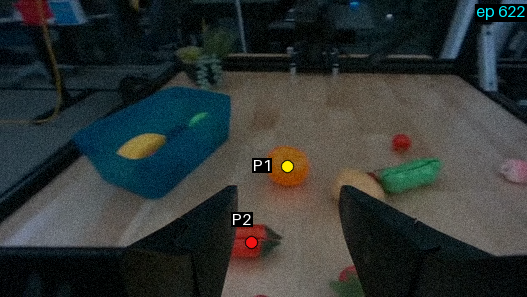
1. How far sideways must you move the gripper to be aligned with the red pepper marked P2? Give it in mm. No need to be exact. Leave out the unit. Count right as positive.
-23
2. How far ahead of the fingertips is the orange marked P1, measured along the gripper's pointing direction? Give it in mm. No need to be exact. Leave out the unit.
193
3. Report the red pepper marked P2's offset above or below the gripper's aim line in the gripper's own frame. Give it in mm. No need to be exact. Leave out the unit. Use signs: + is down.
+101
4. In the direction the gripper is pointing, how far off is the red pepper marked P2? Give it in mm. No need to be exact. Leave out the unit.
99
